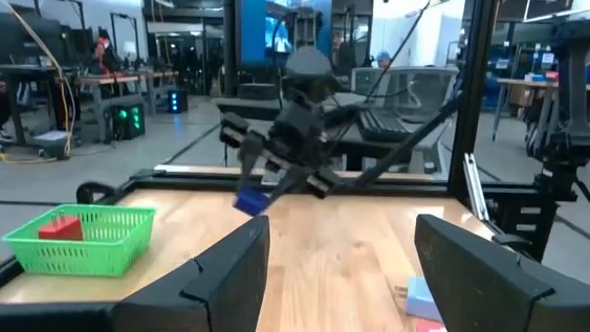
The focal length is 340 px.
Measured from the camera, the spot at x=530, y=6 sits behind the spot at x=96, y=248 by 159 in.
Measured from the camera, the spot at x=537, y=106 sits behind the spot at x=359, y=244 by 146 in.
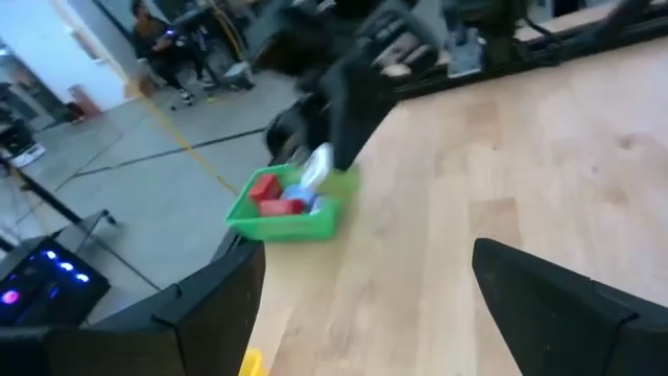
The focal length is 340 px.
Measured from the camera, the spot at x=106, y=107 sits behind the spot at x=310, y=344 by 209 in.
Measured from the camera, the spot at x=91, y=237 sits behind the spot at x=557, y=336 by 107 in.
